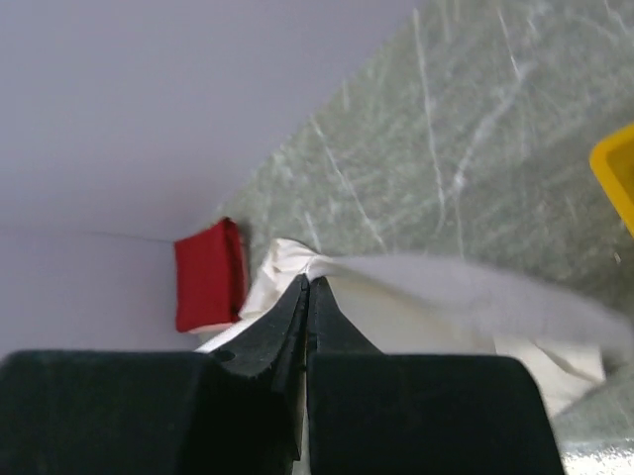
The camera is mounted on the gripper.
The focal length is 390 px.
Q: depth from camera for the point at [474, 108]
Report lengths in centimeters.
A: 47.7
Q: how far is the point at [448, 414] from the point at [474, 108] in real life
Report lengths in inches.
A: 20.0
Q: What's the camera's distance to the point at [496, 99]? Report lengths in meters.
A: 0.457
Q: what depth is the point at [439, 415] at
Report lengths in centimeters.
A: 3.1
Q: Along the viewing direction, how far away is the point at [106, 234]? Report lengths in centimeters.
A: 95.4
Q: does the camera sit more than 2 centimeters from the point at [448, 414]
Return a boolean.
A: true
